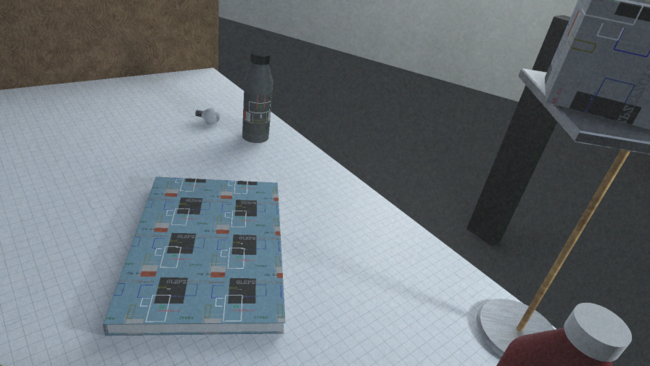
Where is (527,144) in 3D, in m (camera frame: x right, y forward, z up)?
(0.715, 1.540, 0.137)

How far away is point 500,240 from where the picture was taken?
1786mm

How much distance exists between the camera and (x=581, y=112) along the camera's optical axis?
0.30m

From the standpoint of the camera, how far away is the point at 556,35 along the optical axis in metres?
1.38

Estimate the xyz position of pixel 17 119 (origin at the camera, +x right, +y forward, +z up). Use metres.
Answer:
(-0.478, 0.678, 0.099)

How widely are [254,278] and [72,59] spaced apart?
609 mm

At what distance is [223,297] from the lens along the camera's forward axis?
42.7cm

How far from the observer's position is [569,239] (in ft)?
1.28

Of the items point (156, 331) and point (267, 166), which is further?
point (267, 166)

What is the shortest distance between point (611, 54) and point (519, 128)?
137.6 centimetres

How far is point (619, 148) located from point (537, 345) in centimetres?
13.3

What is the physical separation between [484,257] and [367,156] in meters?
0.80

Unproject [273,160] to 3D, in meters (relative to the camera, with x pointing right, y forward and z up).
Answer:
(-0.080, 0.684, 0.035)

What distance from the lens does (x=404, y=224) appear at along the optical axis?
1.948 feet

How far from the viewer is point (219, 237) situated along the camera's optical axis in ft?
1.63

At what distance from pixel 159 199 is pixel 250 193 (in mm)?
112

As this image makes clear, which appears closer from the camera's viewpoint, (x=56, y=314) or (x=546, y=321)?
(x=56, y=314)

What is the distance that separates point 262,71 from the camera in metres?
0.66

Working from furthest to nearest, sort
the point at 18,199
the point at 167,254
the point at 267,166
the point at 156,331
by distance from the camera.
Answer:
the point at 267,166 → the point at 18,199 → the point at 167,254 → the point at 156,331

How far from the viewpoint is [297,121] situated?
2.47 metres

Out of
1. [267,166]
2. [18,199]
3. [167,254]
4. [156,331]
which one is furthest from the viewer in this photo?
[267,166]

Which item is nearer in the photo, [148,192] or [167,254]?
[167,254]

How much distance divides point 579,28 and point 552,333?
0.19 meters
